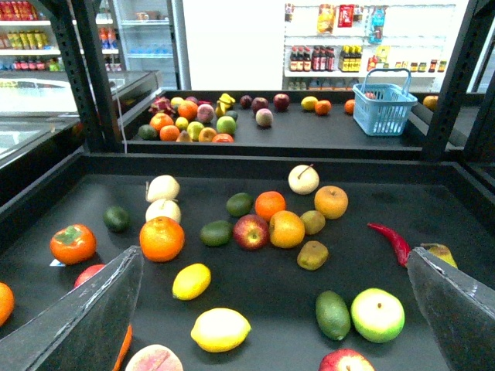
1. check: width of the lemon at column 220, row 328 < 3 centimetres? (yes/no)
No.
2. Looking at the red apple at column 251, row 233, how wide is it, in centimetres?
Around 8.1 centimetres, I'd say.
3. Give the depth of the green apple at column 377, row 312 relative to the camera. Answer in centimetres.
The depth is 49.8 centimetres.
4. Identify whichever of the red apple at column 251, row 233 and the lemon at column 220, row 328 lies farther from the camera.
The red apple sits farther back.
